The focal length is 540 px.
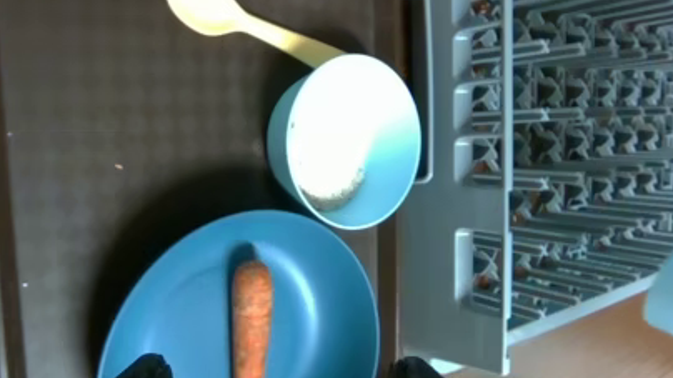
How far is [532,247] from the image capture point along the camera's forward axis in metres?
0.468

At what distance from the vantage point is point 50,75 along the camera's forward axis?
0.954 ft

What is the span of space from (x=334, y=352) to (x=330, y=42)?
0.233 meters

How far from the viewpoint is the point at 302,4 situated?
1.293 ft

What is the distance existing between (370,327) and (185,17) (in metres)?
0.248

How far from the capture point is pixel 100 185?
1.023 feet

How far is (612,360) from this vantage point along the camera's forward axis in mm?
738

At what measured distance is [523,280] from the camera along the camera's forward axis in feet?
1.889

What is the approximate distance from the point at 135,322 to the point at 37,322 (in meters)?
0.055

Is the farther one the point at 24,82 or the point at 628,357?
the point at 628,357

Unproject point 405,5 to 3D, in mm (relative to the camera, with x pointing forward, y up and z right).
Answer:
(449, 149, 54)

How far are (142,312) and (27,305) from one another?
6.5 cm

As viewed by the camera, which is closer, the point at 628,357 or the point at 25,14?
the point at 25,14

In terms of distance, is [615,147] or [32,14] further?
[615,147]

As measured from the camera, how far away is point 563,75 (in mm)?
586

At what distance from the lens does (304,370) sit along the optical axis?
0.405m

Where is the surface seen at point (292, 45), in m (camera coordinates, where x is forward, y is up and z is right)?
(0.381, 0.101, -0.032)

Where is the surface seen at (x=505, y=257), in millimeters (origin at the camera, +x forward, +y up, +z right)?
(407, -50, 121)

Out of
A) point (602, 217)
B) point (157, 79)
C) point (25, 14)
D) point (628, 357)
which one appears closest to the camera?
point (25, 14)

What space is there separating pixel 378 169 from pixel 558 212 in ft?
0.878

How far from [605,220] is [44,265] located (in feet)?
1.901

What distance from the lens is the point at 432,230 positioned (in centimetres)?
45.0

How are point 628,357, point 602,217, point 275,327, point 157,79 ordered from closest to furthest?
point 157,79 < point 275,327 < point 602,217 < point 628,357
